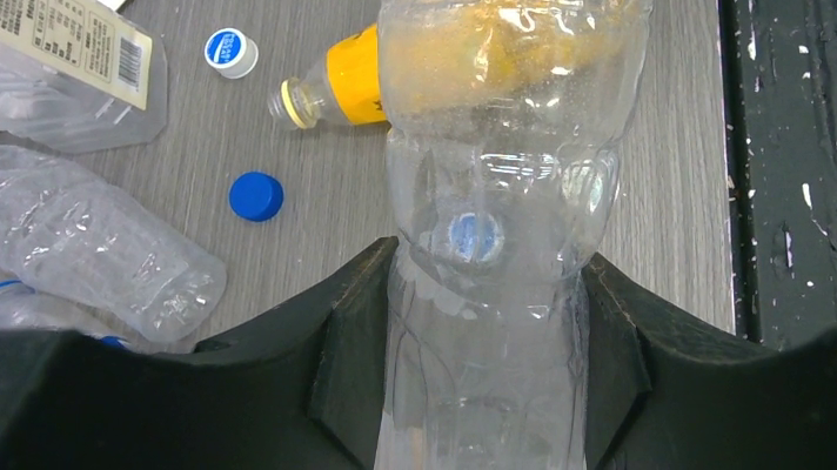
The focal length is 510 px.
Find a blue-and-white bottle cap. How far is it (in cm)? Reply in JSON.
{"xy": [230, 52], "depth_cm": 33.2}
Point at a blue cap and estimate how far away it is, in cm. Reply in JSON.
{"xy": [255, 193], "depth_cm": 31.0}
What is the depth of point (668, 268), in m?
0.281
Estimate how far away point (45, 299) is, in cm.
27.8
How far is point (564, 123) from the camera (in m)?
0.086
